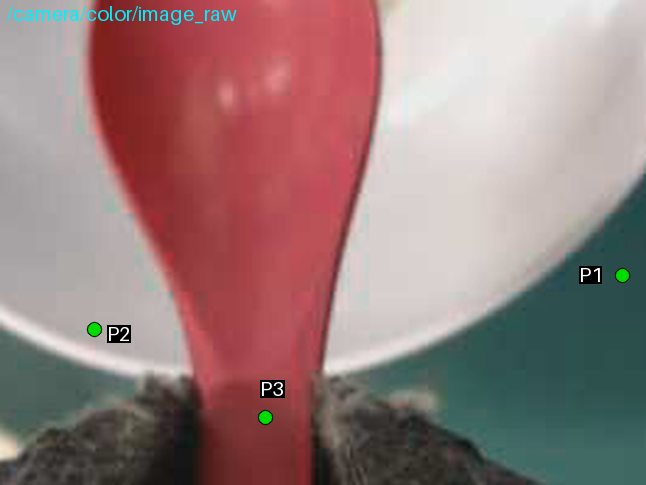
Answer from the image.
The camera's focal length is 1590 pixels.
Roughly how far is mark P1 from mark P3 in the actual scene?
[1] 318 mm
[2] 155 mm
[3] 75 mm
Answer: [2] 155 mm
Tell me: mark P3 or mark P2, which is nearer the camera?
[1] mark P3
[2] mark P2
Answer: [1] mark P3
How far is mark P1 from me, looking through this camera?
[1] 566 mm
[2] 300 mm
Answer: [2] 300 mm
